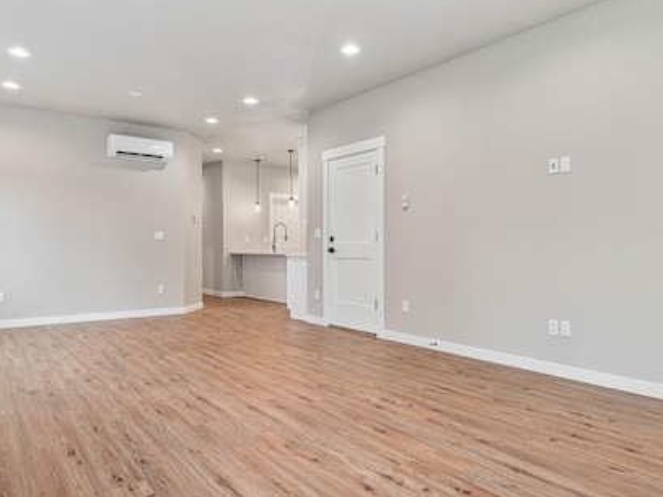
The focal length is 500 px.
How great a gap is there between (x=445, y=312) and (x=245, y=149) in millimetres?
5470

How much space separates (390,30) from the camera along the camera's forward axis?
156 inches

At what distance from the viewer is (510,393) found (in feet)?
10.8

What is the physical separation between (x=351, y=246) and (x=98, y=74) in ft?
10.4

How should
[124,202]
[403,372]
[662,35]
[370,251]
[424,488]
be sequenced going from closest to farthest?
1. [424,488]
2. [662,35]
3. [403,372]
4. [370,251]
5. [124,202]

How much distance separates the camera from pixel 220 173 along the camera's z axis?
992 centimetres

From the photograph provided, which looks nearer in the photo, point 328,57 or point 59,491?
point 59,491

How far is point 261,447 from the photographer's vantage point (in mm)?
2465

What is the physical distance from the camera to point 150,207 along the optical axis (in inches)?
286

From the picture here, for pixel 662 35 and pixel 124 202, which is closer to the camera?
pixel 662 35

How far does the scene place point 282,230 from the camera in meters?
10.6

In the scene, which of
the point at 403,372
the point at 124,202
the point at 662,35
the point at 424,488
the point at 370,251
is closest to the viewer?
the point at 424,488

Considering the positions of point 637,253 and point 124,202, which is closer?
point 637,253

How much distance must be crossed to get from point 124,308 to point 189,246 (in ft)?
4.38

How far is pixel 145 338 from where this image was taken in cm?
552

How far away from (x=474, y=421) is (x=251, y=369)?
1954 millimetres

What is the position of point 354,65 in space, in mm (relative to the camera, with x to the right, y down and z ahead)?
(225, -1746, 4767)

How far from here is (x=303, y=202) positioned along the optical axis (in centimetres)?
691

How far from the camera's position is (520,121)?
157 inches

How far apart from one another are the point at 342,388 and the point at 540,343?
1.61 meters

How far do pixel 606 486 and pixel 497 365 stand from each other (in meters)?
2.09

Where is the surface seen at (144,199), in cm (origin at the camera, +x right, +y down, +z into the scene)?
(-266, -70, 722)

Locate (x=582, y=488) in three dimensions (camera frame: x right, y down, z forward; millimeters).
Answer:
(1020, 973, 1978)
